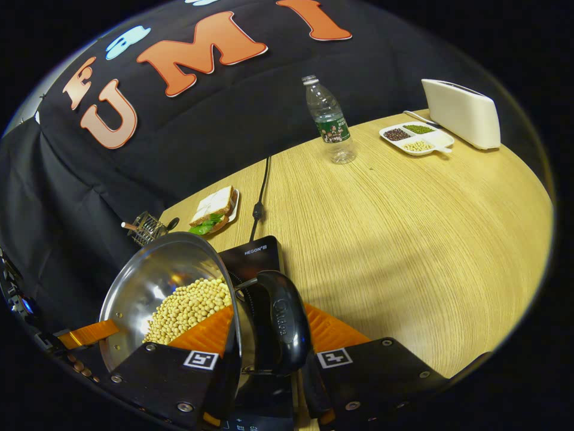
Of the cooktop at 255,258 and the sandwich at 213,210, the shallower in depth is the cooktop.
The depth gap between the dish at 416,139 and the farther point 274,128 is 23 cm.
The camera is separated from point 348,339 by 8 cm.
